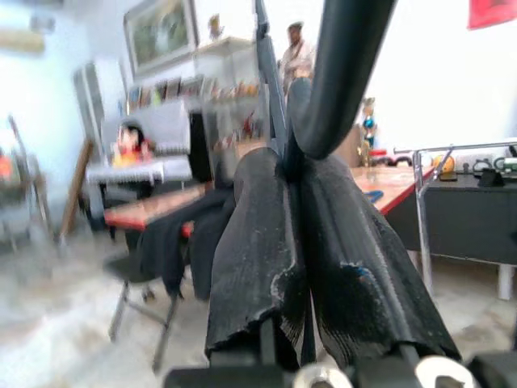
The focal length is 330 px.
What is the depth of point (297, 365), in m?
0.069
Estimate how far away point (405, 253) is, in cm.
6.4
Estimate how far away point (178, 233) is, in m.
0.867
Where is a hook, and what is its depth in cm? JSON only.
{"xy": [343, 73], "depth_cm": 5.7}
